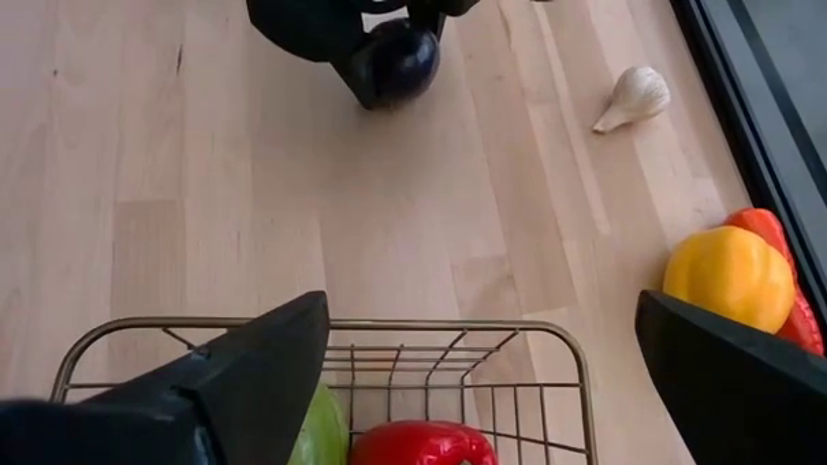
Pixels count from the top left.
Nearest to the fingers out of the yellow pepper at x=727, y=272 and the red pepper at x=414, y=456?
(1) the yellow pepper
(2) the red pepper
2
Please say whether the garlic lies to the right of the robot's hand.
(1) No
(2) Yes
2
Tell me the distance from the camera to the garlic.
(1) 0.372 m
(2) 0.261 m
1
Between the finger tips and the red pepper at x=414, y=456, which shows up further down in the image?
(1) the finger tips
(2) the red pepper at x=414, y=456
2
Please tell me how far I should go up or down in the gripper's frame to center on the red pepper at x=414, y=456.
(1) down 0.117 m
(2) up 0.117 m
1
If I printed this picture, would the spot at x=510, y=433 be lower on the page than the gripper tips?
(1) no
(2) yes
2
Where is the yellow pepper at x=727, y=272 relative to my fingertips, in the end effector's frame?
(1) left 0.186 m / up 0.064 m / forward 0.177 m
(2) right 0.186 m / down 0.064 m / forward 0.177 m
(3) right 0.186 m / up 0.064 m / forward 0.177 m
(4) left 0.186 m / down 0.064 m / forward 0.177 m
2
